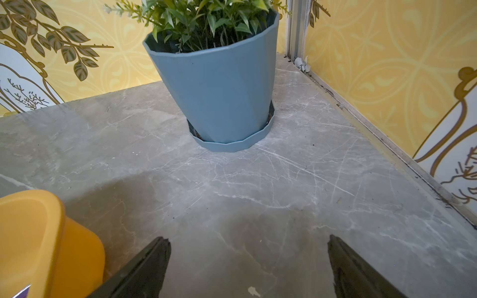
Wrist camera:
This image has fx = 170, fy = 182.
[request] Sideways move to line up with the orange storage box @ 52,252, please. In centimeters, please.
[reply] 11.4 centimeters to the left.
